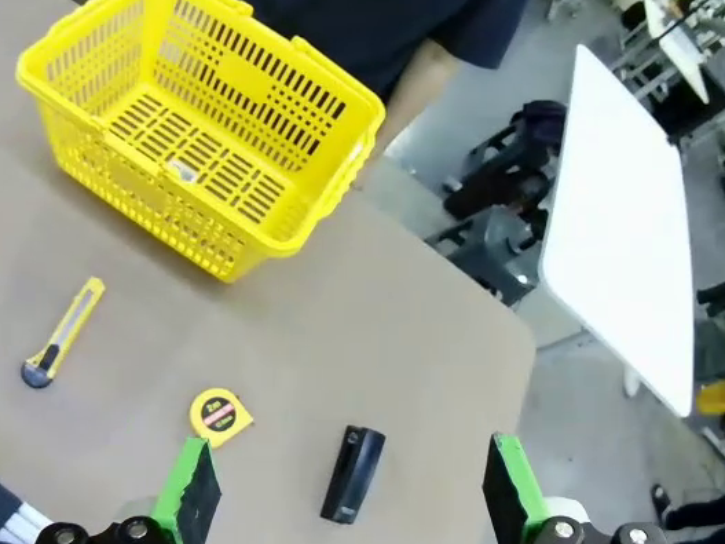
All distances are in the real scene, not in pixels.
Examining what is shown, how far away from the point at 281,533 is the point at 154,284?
1.063 ft

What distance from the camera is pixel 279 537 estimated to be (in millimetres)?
504

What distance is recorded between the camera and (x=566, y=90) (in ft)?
10.854

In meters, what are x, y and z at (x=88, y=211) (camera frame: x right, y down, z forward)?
(-0.333, -0.077, 0.544)

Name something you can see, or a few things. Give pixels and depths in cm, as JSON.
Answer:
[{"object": "white table", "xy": [618, 212], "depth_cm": 115.1}, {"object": "stapler", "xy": [354, 471], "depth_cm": 52.9}]

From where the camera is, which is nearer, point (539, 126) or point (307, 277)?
point (307, 277)

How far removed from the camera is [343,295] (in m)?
0.665

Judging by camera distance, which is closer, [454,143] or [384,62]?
[384,62]

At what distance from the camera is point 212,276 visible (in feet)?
1.938

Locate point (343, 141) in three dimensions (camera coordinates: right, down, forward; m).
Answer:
(-0.023, -0.161, 0.602)

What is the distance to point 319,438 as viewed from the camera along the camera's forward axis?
57.4cm

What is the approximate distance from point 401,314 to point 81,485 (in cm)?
46.6

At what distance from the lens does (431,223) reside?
2095mm

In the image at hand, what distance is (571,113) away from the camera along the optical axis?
124.3 cm

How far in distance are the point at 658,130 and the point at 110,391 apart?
6.150 feet

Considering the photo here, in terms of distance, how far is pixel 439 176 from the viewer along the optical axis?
225.5cm

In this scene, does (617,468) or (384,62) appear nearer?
(384,62)

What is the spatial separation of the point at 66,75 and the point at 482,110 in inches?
98.11
